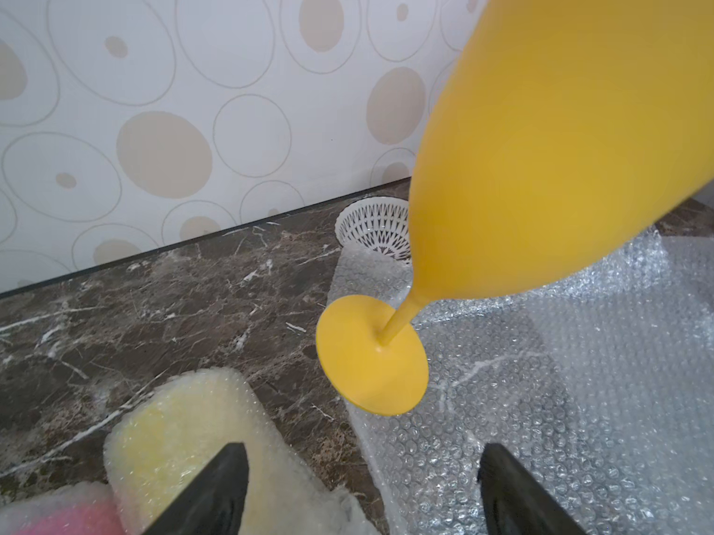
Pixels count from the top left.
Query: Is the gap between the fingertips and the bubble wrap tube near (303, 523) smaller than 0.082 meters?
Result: no
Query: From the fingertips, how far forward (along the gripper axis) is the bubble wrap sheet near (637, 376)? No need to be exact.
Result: 0.17 meters forward.
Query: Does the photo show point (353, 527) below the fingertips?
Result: Yes.
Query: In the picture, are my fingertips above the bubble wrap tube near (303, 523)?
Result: Yes.
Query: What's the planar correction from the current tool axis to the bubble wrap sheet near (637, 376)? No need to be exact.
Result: Shift 0.26 meters right and 0.12 meters down.
